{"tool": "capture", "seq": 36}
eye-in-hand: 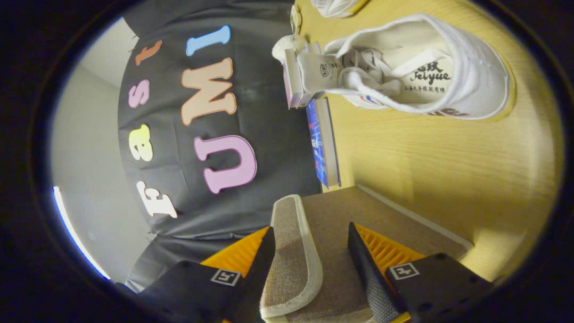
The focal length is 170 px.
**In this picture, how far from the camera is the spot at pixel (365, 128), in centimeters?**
Approximately 27.7 centimetres

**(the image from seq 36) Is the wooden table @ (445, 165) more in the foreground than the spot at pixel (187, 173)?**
Yes

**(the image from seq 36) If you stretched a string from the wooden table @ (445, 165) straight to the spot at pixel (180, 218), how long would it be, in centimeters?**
Approximately 129.2 centimetres

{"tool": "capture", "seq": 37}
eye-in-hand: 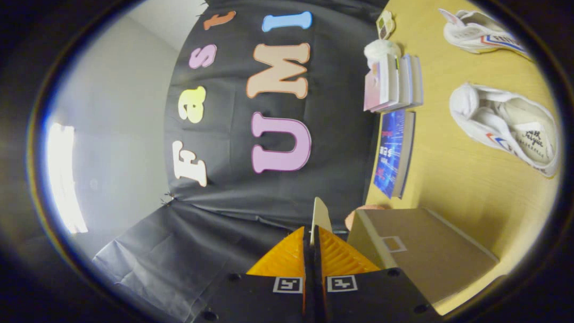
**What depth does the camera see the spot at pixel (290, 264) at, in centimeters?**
Approximately 8.5 centimetres

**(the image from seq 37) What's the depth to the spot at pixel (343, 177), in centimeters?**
Approximately 84.6 centimetres

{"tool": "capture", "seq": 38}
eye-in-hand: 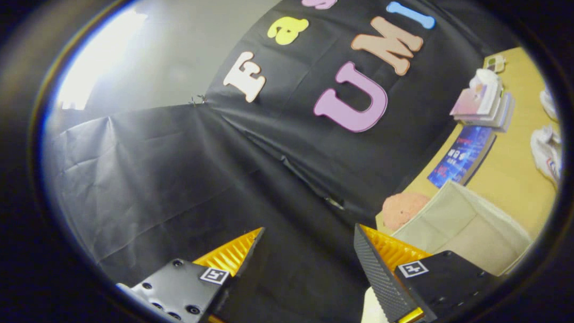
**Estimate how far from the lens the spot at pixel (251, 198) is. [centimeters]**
Approximately 70.9 centimetres

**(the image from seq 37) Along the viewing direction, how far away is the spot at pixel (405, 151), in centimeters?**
Approximately 38.0 centimetres

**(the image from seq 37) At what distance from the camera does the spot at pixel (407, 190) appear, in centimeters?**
Approximately 38.9 centimetres

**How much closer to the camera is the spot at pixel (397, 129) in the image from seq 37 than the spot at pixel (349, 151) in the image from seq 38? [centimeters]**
41.4 centimetres

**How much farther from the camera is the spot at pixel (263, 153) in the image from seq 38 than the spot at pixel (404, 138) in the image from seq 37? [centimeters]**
58.7 centimetres

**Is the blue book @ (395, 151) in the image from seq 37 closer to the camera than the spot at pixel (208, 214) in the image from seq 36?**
Yes

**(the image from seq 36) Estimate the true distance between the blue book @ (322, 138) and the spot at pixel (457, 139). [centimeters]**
Approximately 35.4 centimetres

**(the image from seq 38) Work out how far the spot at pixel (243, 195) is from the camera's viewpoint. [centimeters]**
Approximately 70.9 centimetres

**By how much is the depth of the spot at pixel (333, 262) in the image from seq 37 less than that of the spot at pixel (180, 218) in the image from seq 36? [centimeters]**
87.4 centimetres

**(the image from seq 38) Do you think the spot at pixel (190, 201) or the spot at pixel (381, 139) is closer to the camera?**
The spot at pixel (190, 201)

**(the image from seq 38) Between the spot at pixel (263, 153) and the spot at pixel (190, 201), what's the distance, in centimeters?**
Approximately 50.4 centimetres

